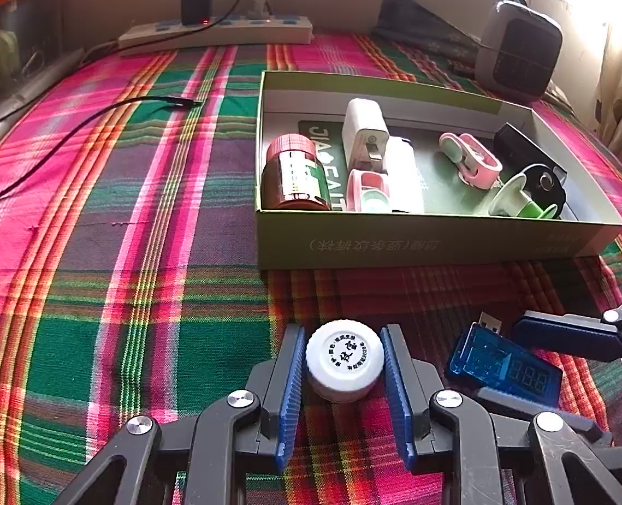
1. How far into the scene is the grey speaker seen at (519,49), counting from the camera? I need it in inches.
Its depth is about 11.9 in.
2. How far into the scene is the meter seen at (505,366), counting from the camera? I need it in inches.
Its depth is about 4.5 in.
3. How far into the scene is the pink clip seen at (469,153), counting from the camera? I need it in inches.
Its depth is about 7.8 in.
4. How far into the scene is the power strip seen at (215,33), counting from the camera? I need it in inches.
Its depth is about 13.5 in.
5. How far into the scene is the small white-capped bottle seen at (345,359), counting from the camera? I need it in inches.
Its depth is about 4.2 in.
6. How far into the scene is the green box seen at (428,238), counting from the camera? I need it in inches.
Its depth is about 5.5 in.
